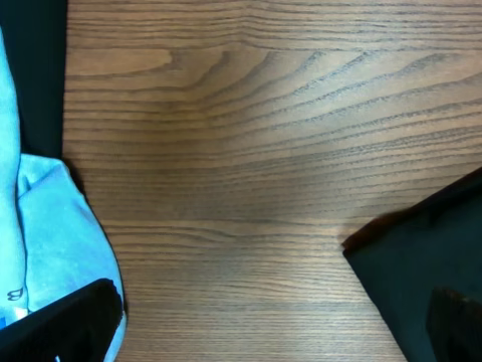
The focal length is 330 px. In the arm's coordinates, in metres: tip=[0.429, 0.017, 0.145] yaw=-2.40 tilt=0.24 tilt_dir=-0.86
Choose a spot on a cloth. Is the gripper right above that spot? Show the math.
Cloth: at (30, 247)
Where the gripper would land: (271, 183)
Gap right in the picture ~ -0.173 m
Gap up in the picture ~ -0.045 m
Picture right, in the arm's axes = (cos(yaw), sin(yaw)) = (cos(-2.40), sin(-2.40)) = (-0.737, -0.675)
Picture up, in the arm's axes = (-sin(yaw), cos(yaw)) = (0.675, -0.737)
Move = gap right * picture right + gap up * picture up = -0.173 * (-0.737, -0.675) + (-0.045) * (0.675, -0.737) = (0.097, 0.150) m
Target = tip + move = (0.429, 0.017) + (0.097, 0.150) = (0.526, 0.167) m
Length of the move = sqrt(0.097**2 + 0.150**2) = 0.179 m
Lined up (within 0.02 m)? 0.179 >= 0.02, so no
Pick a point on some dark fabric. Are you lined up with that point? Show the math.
Dark fabric: at (30, 18)
Where the gripper would land: (271, 183)
Gap right in the picture ~ -0.150 m
Gap up in the picture ~ 0.107 m
Picture right, in the arm's axes = (cos(yaw), sin(yaw)) = (cos(-2.40), sin(-2.40)) = (-0.737, -0.675)
Picture up, in the arm's axes = (-sin(yaw), cos(yaw)) = (0.675, -0.737)
Move = gap right * picture right + gap up * picture up = -0.150 * (-0.737, -0.675) + 0.107 * (0.675, -0.737) = (0.183, 0.022) m
Target = tip + move = (0.429, 0.017) + (0.183, 0.022) = (0.612, 0.039) m
Length of the move = sqrt(0.183**2 + 0.022**2) = 0.184 m
Lined up (within 0.02 m)? 0.184 >= 0.02, so no
